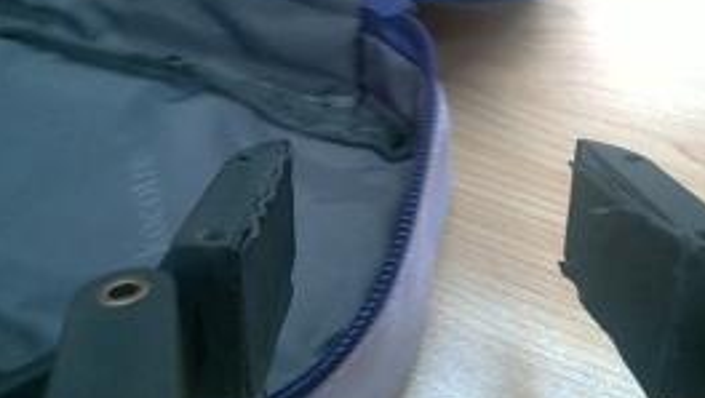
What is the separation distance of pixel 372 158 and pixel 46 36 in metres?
0.122

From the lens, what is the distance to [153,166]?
16.6cm

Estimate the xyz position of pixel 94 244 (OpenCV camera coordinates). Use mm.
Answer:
(-65, 11, 153)

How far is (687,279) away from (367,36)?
0.368ft

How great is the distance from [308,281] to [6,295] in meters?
0.072

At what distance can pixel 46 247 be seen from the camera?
15.4 centimetres

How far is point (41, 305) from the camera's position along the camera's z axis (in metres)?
0.143

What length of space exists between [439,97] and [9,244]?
0.116 m

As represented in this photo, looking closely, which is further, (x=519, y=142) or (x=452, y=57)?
(x=452, y=57)

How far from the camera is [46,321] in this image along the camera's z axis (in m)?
0.139

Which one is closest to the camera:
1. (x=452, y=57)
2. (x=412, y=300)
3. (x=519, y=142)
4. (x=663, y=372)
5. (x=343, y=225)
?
(x=663, y=372)

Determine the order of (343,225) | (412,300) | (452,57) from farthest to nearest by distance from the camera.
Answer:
(452,57) > (343,225) > (412,300)

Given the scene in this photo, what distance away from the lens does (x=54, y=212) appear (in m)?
0.160

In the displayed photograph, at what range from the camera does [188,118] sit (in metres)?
0.175

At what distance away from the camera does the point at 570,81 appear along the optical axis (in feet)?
0.603

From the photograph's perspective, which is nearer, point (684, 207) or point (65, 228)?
point (684, 207)

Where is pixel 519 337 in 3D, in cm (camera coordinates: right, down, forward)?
(3.9, 3.2, 13.7)

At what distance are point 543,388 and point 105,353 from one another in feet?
0.332

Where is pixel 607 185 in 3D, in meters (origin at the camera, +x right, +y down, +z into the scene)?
(0.038, -0.002, 0.085)

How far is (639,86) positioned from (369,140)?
9.1cm

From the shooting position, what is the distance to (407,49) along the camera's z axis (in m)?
0.148

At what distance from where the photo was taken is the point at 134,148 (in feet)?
0.560

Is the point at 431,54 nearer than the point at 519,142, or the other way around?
the point at 431,54
